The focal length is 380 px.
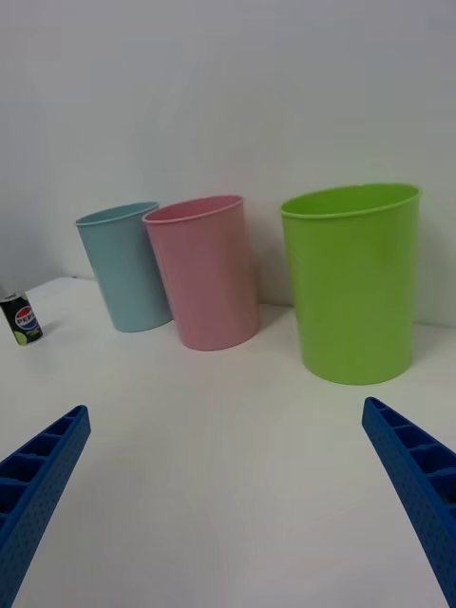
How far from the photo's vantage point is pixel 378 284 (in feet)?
1.30

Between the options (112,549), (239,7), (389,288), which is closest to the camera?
(112,549)

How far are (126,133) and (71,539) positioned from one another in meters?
0.67

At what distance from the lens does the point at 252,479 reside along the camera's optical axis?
381 millimetres

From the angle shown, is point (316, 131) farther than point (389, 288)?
Yes

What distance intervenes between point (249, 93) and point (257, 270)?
0.29 meters

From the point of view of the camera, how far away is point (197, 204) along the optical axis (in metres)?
0.65

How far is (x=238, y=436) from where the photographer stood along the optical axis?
43.7 centimetres

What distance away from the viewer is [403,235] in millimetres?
378

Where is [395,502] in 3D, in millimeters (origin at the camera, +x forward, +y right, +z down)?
(329, 153, 174)

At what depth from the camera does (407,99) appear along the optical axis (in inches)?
16.73

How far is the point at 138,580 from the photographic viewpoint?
12.61 inches

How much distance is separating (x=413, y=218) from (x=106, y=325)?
62.1 cm

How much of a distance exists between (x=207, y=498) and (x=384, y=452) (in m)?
0.29

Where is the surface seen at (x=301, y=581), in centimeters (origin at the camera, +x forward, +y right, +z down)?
(29.3, 6.2, 21.9)

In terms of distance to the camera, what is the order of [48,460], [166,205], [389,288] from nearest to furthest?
[48,460], [389,288], [166,205]

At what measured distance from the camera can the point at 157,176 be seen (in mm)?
720

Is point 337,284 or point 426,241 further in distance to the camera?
point 426,241

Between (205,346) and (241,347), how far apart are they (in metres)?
0.06

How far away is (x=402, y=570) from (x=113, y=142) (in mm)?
793

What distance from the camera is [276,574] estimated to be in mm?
301

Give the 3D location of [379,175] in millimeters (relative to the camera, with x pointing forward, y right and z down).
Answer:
(484, 203, -172)

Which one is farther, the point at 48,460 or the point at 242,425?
the point at 242,425
